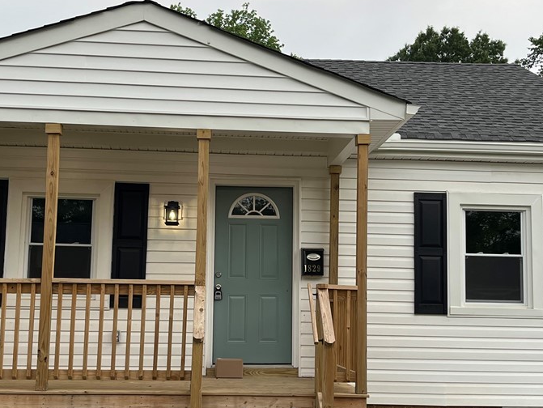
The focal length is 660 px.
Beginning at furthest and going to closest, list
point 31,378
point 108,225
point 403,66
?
1. point 403,66
2. point 108,225
3. point 31,378

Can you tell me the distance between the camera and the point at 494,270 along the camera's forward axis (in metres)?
7.54

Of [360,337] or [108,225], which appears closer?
[360,337]

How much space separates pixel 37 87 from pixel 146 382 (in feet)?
9.20

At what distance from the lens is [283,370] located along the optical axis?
7175mm

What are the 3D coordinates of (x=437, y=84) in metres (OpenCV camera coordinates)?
(2.48, -1.78, 9.99)

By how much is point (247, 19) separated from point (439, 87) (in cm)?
1802

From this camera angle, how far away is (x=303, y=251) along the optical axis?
24.2ft

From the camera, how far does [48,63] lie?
229 inches

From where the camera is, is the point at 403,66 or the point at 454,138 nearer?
the point at 454,138

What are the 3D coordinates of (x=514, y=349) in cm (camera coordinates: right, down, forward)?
(271, 162, 736)

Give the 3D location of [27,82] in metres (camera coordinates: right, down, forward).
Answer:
(-2.11, -1.05, 5.78)

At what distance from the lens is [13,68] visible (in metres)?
5.77

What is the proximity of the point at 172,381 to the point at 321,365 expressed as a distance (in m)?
1.51

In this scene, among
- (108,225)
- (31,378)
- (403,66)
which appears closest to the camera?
(31,378)

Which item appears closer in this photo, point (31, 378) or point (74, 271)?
point (31, 378)

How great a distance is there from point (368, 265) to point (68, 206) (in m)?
3.41

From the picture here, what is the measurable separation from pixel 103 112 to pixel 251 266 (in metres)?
2.54

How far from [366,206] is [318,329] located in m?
1.18

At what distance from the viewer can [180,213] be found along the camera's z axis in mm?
7328

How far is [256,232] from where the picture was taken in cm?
752

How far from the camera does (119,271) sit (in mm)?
7141

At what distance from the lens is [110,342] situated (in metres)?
7.11
